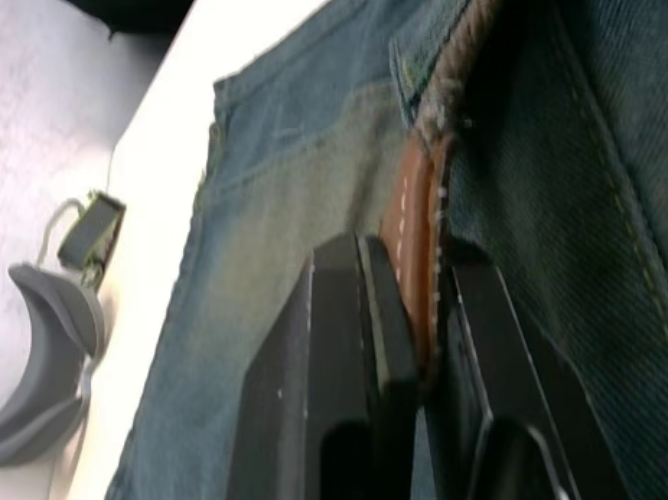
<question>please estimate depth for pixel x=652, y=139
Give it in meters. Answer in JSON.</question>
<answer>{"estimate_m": 0.087}</answer>
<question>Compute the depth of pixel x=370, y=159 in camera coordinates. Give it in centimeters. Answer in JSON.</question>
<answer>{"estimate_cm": 19.1}</answer>
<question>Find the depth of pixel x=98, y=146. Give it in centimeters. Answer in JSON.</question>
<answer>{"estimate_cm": 77.6}</answer>
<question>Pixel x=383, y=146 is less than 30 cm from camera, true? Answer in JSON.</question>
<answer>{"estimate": true}</answer>
